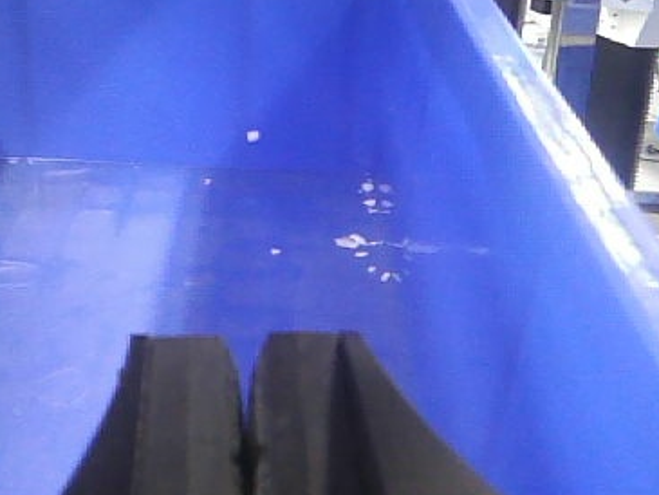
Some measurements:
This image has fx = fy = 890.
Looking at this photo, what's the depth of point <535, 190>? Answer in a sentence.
In camera coordinates, point <535, 190> has a depth of 10 inches.
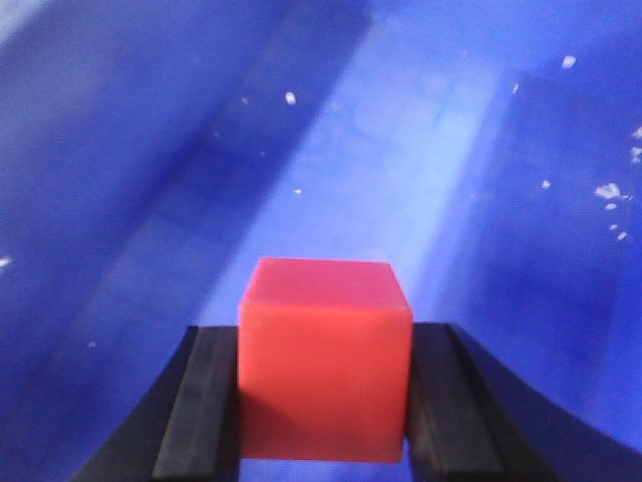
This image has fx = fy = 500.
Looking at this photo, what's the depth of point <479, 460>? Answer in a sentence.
In camera coordinates, point <479, 460> has a depth of 3 inches.
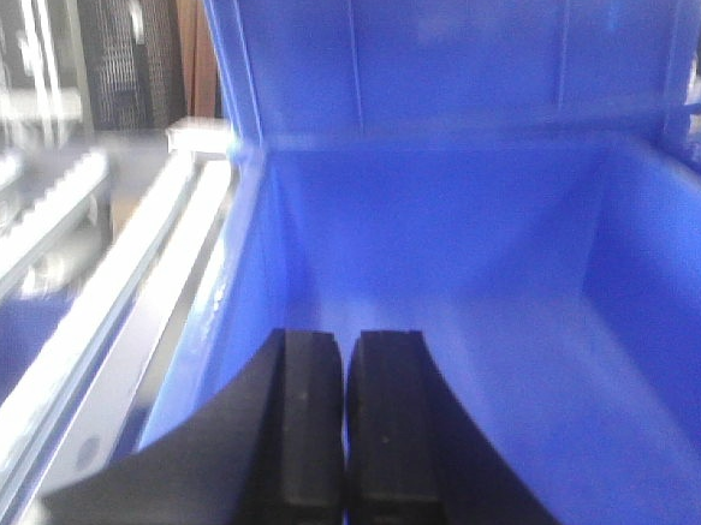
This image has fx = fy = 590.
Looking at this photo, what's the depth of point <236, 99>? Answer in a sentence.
In camera coordinates, point <236, 99> has a depth of 21 inches.
